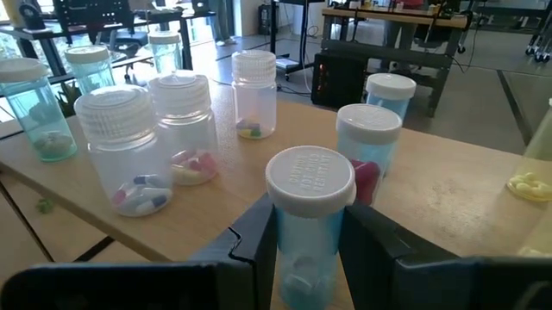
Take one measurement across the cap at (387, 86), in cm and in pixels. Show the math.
Physical size ≈ 2.5 cm
Edge pixels: (366, 84), (415, 89)
Size in the image = √((415 - 366)² + (89 - 84)²) = 49 px
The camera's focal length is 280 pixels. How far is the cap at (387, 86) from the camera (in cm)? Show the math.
Depth = focal length · physical size / size in the image = 280 · 2.5 / 49 = 14.3 cm
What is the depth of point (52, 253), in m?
0.29
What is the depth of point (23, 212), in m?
0.34
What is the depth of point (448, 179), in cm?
18.5
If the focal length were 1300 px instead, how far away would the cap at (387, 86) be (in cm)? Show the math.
Depth = focal length · physical size / size in the image = 1300 · 2.5 / 49 = 66.3 cm
